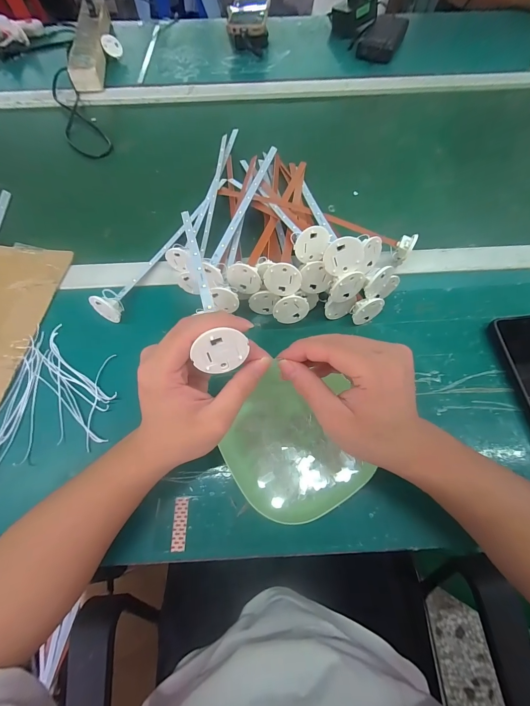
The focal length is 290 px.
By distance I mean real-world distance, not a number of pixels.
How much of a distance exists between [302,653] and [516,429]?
33.9 cm

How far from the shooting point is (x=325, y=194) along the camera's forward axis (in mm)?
468

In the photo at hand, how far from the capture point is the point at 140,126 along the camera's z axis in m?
0.539

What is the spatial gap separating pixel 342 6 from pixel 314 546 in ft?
3.419

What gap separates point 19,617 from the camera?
0.659 ft

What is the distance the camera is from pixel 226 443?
29.7 centimetres

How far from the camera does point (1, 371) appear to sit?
0.327 m

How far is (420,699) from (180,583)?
0.313m

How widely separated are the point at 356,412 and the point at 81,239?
1.418 ft

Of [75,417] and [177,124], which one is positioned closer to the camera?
[75,417]

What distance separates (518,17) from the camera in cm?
72.3

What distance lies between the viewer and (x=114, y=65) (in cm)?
64.5

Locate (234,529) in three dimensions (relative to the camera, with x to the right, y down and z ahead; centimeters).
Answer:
(-2.8, 16.5, 26.8)

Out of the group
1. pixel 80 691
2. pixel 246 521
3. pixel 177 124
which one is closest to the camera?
pixel 246 521

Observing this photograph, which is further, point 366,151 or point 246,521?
point 366,151

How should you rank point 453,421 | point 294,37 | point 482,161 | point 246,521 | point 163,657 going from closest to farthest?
1. point 246,521
2. point 453,421
3. point 163,657
4. point 482,161
5. point 294,37

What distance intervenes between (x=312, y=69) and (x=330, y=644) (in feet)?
3.213

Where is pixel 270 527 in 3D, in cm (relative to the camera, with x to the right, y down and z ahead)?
(0.5, 16.3, 26.9)

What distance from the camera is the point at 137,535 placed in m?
0.266

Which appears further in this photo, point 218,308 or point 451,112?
point 451,112

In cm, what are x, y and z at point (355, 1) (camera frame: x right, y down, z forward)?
(19.6, -75.8, 63.9)

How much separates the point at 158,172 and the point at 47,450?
0.441 metres

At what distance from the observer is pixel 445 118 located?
548 millimetres
